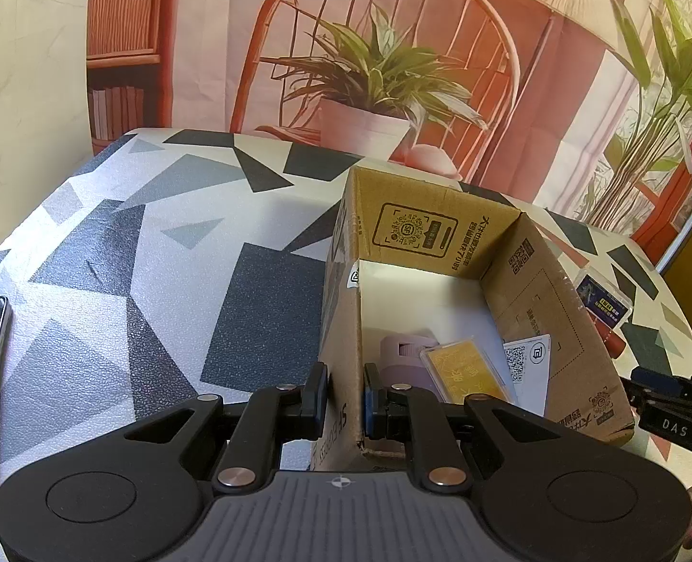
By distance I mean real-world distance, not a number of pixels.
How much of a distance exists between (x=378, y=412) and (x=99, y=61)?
0.665m

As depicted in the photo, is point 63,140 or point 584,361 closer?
point 584,361

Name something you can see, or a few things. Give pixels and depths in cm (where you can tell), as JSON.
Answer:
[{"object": "white QR card", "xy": [528, 360]}, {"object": "patterned tabletop", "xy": [156, 274], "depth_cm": 26.6}, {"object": "gold case", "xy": [469, 374]}, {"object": "open cardboard box", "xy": [444, 230], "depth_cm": 29.4}]

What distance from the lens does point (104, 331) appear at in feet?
0.703

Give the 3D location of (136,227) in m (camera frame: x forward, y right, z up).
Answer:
(0.301, -0.202, 0.052)

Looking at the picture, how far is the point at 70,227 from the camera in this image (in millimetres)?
280

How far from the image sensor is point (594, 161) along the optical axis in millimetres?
490

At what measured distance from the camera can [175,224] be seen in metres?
0.315

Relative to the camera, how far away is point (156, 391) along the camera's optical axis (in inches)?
7.70

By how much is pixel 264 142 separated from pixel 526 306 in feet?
1.374

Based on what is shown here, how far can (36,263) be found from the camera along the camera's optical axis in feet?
0.776

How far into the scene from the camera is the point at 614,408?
0.506ft

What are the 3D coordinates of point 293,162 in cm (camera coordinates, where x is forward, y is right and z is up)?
(46.1, -7.1, 15.9)

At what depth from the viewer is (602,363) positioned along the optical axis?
6.75 inches

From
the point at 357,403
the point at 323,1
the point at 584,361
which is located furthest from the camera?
the point at 323,1

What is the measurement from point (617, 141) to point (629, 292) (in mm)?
262

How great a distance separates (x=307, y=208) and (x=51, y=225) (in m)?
0.285

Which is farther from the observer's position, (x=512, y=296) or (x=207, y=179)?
(x=207, y=179)
